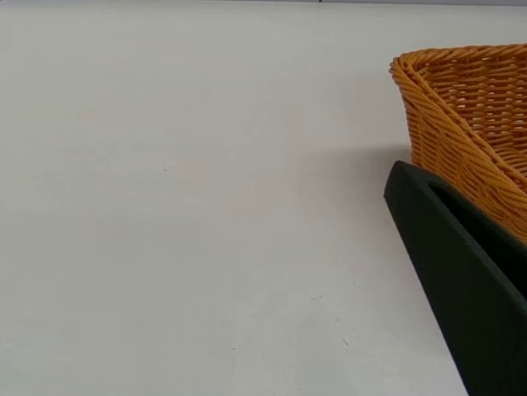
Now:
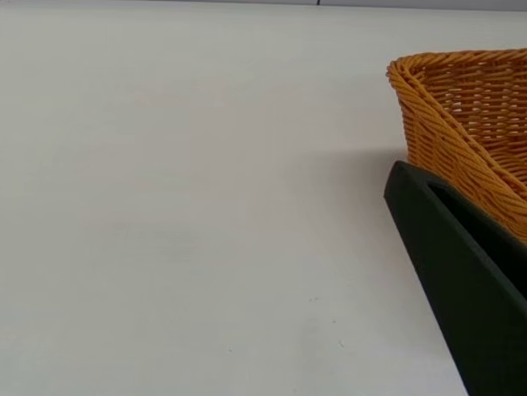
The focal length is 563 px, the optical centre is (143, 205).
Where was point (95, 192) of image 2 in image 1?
[97, 191]
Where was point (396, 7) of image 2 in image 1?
[398, 3]
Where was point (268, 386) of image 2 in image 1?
[271, 385]
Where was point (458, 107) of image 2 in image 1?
[462, 103]
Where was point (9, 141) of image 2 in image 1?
[10, 141]
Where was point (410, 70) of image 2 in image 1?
[413, 67]
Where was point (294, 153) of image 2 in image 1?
[296, 151]
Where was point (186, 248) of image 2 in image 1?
[188, 247]
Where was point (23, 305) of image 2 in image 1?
[26, 305]
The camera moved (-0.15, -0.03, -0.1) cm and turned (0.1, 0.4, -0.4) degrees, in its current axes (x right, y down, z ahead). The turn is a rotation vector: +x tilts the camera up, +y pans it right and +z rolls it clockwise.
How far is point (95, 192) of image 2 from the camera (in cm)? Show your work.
In image 1: (97, 191)
Lens distortion: small
With the camera's turn undone = (97, 191) rotated by (-0.1, -0.4, 0.4) degrees = (93, 192)
Shift in x = 93 - 95 = -2 px, too small to triangulate
Depth by eye ≈ 43.7 cm
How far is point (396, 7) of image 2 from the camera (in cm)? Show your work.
In image 1: (398, 3)
Lens distortion: small
With the camera's turn undone = (398, 3) rotated by (-0.1, -0.4, 0.4) degrees = (395, 7)
Shift in x = 395 - 396 = -1 px, too small to triangulate
Depth by eye ≈ 74.3 cm
